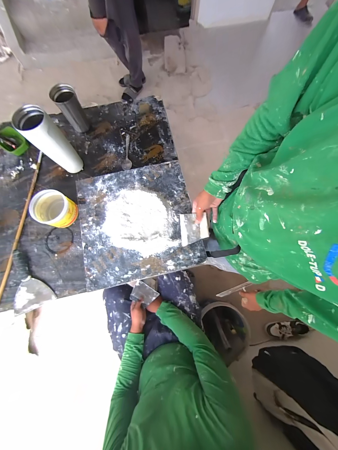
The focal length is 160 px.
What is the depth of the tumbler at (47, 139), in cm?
55.1
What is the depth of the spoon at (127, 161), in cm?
66.3
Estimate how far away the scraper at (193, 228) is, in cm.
54.1
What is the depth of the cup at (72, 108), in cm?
63.8
